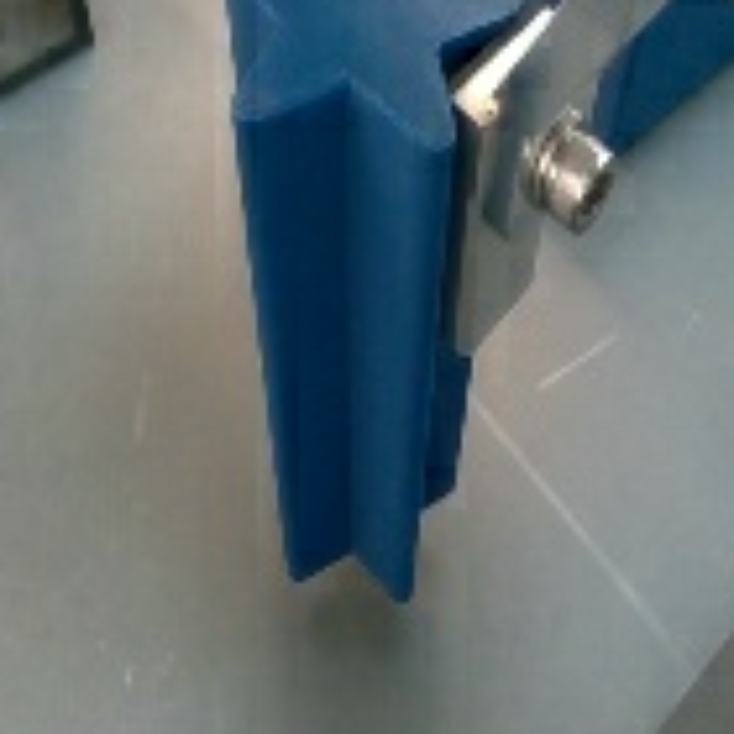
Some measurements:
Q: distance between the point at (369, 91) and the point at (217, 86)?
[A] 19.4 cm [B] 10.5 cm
A
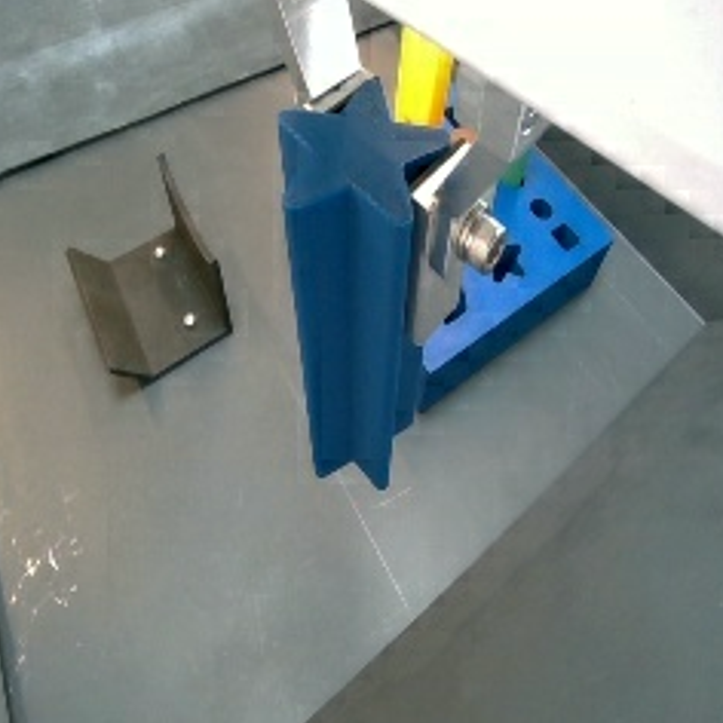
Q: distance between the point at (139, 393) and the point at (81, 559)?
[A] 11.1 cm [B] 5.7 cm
A
